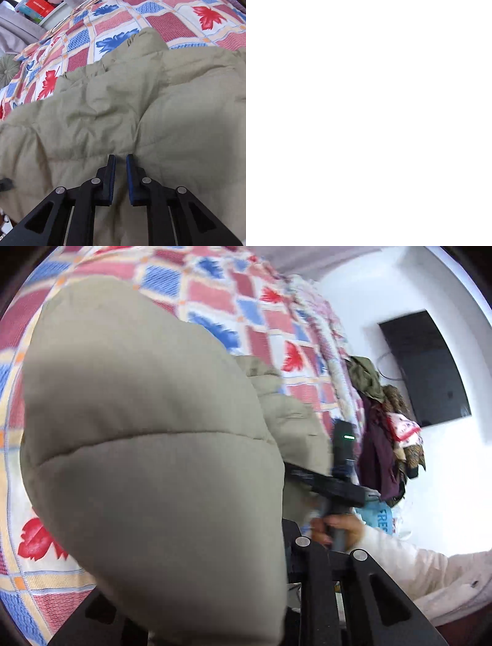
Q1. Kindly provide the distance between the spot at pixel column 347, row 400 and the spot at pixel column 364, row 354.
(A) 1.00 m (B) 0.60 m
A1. B

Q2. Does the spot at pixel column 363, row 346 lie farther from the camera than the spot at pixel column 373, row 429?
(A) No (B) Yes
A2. B

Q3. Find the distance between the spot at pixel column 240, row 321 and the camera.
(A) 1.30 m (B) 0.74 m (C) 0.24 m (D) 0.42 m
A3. D

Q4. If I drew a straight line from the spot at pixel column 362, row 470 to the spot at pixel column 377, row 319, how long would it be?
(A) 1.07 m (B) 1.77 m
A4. A

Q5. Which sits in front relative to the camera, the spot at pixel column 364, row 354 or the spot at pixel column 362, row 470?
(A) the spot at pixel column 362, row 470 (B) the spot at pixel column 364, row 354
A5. A

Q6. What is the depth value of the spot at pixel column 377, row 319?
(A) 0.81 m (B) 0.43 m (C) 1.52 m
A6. A

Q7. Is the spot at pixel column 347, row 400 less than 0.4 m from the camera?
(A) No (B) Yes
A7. A

